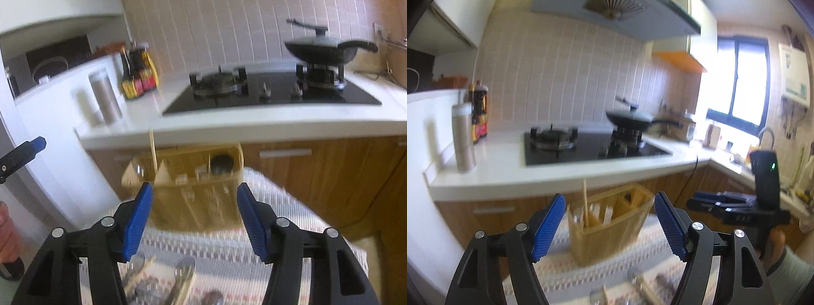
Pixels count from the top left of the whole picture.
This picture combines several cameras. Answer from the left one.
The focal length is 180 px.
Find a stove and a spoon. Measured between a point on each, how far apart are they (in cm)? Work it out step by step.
Stove: at (270, 94), depth ≈ 47.2 cm
Spoon: at (220, 165), depth ≈ 27.5 cm
Gap in the image plane ≈ 24.9 cm
Depth gap = 47.2 - 27.5 = 19.7 cm
Distance = √(gap in the image plane² + depth gap²) = √(24.9² + 19.7²) = 31.8 cm
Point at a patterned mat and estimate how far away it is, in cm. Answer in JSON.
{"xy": [235, 257], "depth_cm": 25.2}
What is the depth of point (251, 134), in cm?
40.2
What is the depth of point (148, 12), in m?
0.773
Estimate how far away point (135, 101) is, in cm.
79.2
